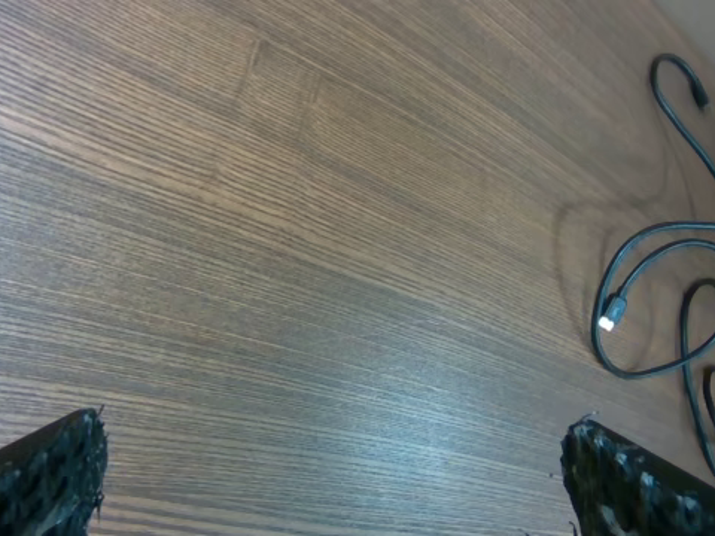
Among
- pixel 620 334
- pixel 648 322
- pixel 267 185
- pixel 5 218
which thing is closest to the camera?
pixel 5 218

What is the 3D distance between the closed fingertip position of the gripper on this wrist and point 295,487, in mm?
155

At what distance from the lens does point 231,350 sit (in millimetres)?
220

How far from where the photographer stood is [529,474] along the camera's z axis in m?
0.320

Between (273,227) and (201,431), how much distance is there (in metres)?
0.100

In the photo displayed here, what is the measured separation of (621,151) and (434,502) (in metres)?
0.338

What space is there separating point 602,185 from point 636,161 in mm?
66

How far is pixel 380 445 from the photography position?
259 millimetres

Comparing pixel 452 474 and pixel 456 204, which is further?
pixel 456 204

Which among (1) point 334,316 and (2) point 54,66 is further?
(1) point 334,316

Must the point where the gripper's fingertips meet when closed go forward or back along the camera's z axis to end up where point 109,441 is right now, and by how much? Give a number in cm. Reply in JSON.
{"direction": "forward", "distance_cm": 9.4}

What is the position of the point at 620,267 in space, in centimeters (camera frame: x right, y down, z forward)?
(21.9, -0.1, 40.8)

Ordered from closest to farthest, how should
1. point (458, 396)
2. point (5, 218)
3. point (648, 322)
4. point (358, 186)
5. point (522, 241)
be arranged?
point (5, 218) → point (358, 186) → point (458, 396) → point (522, 241) → point (648, 322)

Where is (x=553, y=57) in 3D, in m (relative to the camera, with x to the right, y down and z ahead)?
(0.155, -0.167, 0.387)

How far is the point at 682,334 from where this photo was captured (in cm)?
45.2

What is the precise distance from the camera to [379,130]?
281mm

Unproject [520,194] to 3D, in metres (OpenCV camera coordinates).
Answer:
(0.115, -0.052, 0.345)

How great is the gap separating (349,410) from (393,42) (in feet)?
0.715

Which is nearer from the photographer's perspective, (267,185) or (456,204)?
(267,185)

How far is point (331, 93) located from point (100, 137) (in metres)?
0.123

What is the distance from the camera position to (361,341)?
0.259 m

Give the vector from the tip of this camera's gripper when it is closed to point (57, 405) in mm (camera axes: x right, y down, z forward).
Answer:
(-111, 19, 85)

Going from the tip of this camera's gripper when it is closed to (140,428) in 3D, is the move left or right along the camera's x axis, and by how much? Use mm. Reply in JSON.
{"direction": "left", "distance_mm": 85}

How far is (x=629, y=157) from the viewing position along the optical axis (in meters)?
0.435

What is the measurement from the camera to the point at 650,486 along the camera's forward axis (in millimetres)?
72

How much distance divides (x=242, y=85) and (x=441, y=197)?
13.5 cm

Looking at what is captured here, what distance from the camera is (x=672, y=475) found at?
0.071m
